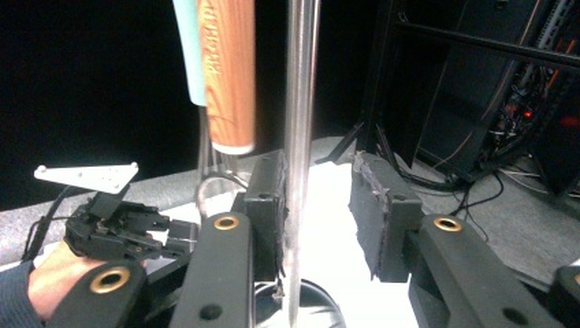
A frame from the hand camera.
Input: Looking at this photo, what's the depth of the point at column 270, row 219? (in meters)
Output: Approximately 0.075 metres
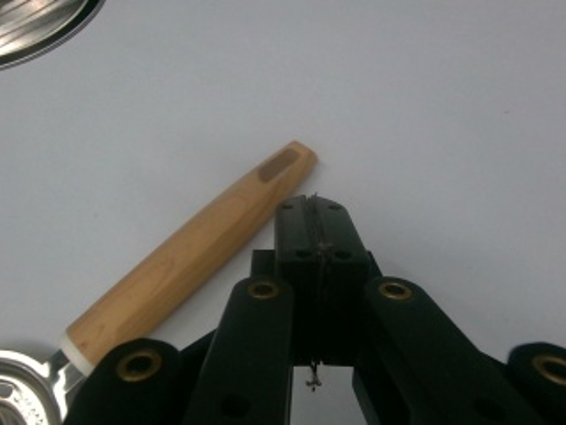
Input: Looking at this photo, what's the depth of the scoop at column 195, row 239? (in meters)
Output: Approximately 0.143 metres
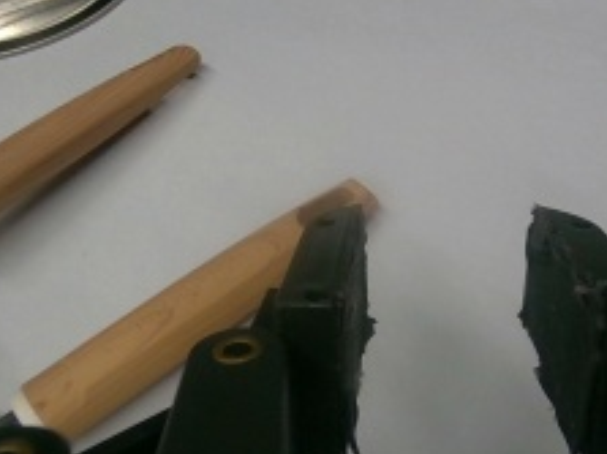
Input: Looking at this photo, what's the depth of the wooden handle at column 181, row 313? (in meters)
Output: Approximately 0.176 metres
